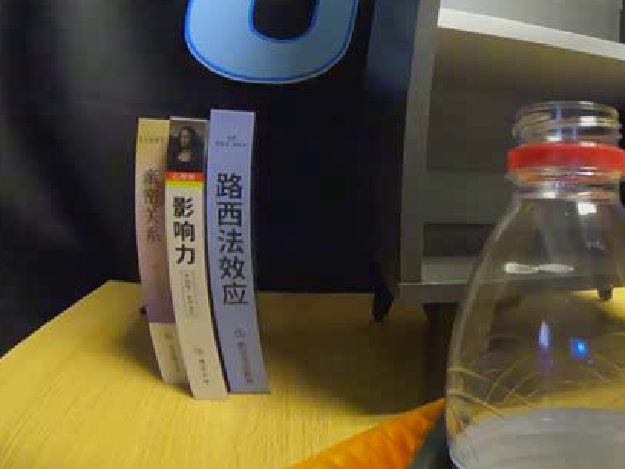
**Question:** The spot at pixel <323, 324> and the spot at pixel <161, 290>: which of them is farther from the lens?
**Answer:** It's the spot at pixel <323, 324>.

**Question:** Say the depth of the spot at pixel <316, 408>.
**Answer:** I'd say 42.0cm.

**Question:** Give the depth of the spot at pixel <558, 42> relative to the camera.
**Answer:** Looks like 29.8cm.

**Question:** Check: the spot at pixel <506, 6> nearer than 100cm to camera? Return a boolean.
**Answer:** True

